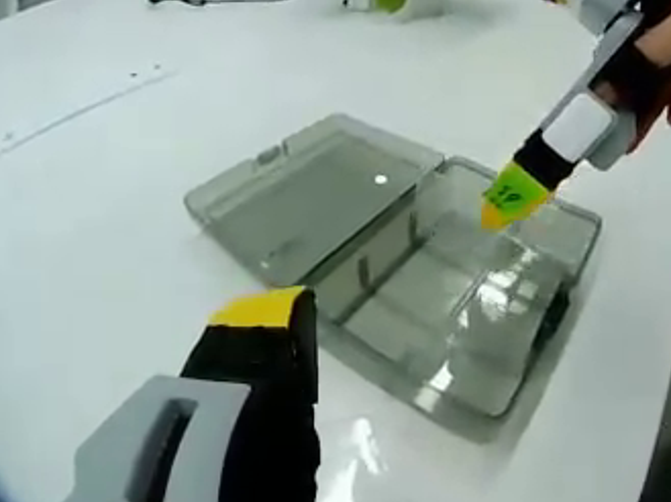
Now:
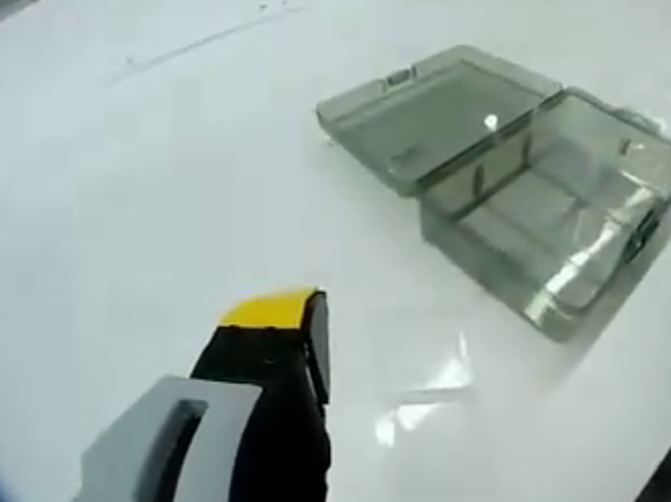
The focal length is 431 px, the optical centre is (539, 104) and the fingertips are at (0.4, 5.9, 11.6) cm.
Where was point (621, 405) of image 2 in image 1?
[564, 496]
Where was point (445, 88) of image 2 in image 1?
[321, 165]
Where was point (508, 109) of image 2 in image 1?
[391, 185]
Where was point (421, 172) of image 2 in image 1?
[303, 268]
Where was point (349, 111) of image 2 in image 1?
[219, 198]
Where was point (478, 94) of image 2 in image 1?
[357, 170]
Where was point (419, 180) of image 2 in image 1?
[301, 278]
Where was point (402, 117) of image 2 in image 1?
[277, 201]
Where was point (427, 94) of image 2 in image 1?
[302, 173]
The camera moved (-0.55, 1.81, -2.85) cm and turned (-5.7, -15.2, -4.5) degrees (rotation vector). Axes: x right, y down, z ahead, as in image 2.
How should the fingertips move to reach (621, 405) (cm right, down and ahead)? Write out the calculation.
Same point in image 1: (564, 496)
Lens distortion: too large to triangulate
Estimated depth ≈ 18.3 cm
Right of the camera ≈ 4.3 cm
Down from the camera ≈ 15.8 cm
From the fingertips = (right, down, depth) - fingertips = (4.3, 15.8, 18.3) - (0.4, 5.9, 11.6) = (3.9, 9.9, 6.7) cm
Between the fingers? no
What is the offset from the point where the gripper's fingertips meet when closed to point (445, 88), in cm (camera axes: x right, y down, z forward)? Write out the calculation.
Same point in image 1: (321, 165)
Lens distortion: too large to triangulate
Estimated depth ≈ 35.2 cm
Right of the camera = (x - centre x) × depth / focal length = (445 - 539) × 35.2 / 431 = -7.7 cm
Down from the camera = (y - centre y) × depth / focal length = (88 - 104) × 35.2 / 431 = -1.3 cm
From the fingertips = (right, down, depth) - fingertips = (-7.7, -1.3, 35.2) - (0.4, 5.9, 11.6) = (-8.1, -7.2, 23.6) cm
Between the fingers? no
